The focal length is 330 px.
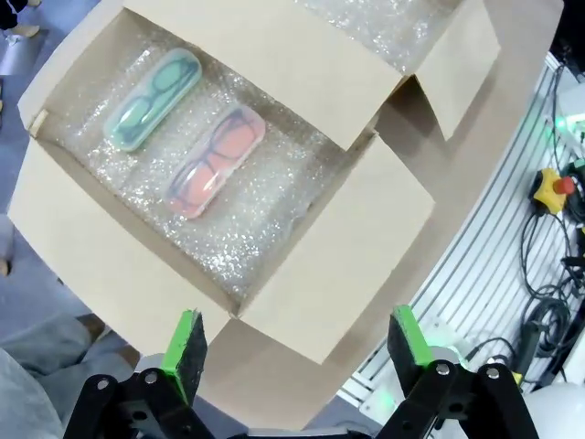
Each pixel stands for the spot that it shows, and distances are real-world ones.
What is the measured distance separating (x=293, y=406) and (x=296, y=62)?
46.2 cm

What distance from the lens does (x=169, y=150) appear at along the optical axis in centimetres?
42.5

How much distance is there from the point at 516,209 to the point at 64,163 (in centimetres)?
88.2

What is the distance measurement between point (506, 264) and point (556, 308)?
0.754ft

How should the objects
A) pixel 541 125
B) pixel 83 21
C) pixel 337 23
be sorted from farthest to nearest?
pixel 541 125, pixel 337 23, pixel 83 21

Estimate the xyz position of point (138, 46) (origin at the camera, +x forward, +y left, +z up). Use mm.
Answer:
(416, 252, 298)

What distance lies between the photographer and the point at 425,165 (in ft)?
1.523

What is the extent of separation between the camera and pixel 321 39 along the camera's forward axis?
13.70 inches

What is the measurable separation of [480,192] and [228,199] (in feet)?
1.280

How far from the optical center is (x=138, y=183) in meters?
0.420

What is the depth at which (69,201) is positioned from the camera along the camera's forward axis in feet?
1.098

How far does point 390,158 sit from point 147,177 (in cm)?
32.1

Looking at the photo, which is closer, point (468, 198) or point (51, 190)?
point (51, 190)

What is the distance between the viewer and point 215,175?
0.432 m

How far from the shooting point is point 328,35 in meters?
0.346

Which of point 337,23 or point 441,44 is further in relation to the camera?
point 337,23

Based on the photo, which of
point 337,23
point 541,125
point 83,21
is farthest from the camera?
point 541,125

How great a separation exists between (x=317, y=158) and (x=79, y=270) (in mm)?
346

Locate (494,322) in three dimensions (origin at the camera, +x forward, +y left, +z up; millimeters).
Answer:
(652, -449, -198)

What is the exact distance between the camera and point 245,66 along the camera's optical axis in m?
0.361

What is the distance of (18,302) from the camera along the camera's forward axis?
50.13 inches

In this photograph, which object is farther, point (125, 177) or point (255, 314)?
point (125, 177)

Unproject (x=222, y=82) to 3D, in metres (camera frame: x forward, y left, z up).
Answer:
(0.431, 0.110, 0.220)
